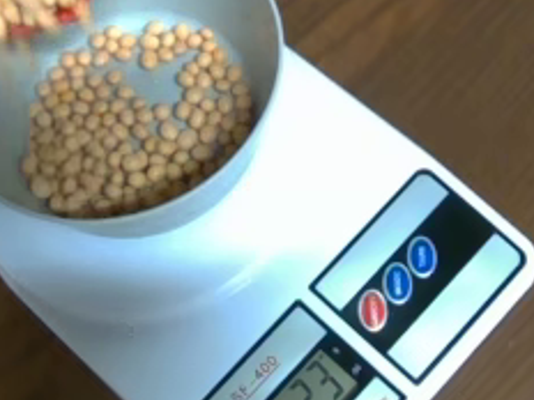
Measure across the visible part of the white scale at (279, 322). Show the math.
Actual size: about 15.1 cm
Edge pixels: (111, 384), (365, 105)
Apparent size = sqrt((365 - 111)^2 + (384 - 105)^2) = 377 px
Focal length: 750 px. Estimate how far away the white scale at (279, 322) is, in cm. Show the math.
Distance from the camera = focal length * actual size / apparent size = 750 * 15.1 / 377 = 30.0 cm
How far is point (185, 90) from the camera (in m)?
0.289
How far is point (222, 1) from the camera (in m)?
0.277
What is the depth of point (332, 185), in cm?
29.8
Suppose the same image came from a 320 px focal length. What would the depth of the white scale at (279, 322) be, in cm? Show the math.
Distance from the camera = focal length * actual size / apparent size = 320 * 15.1 / 377 = 12.8 cm
